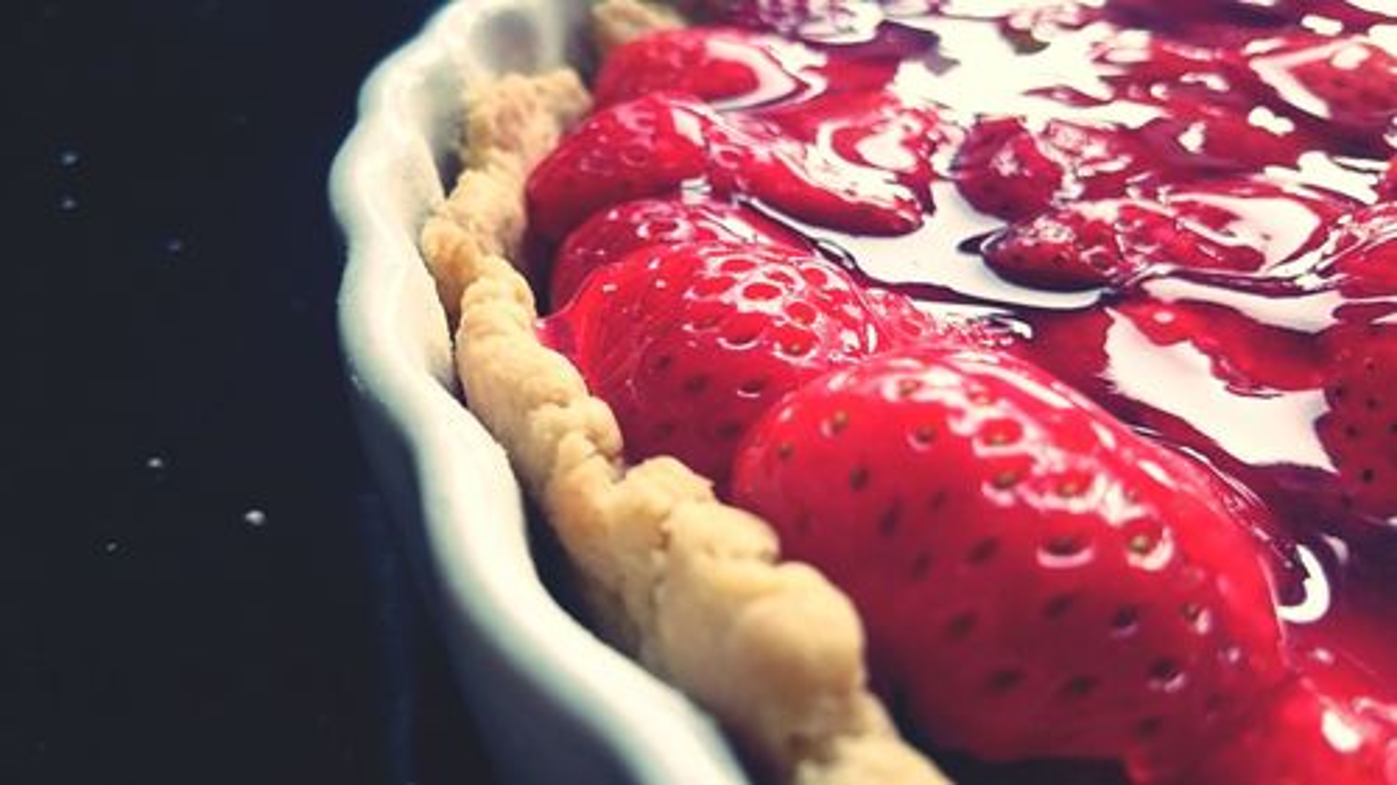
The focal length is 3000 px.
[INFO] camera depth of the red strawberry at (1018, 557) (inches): 7.2
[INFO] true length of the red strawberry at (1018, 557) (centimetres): 3.5
